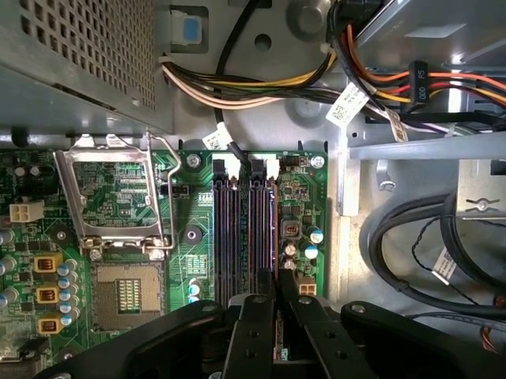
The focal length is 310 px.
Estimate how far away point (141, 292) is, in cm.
18.5
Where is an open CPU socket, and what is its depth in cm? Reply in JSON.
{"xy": [122, 296], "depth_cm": 18.5}
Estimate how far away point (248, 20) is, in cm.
18.3
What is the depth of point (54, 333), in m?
0.178
